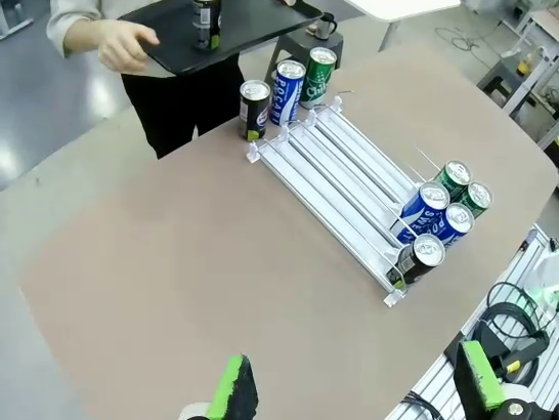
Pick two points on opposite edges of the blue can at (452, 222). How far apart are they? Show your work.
Physical size ≈ 5.0 cm
Edge pixels: (443, 212), (464, 236)
Size in the image = √((464 - 443)² + (236 - 212)²) = 32 px
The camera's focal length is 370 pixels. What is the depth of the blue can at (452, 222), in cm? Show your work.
Depth = focal length × physical size / size in the image = 370 × 5.0 / 32 = 57.8 cm
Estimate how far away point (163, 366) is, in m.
0.49
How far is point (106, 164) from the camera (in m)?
1.52
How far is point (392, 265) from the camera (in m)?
0.64
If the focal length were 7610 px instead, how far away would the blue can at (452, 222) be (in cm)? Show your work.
Depth = focal length × physical size / size in the image = 7610 × 5.0 / 32 = 1189.1 cm
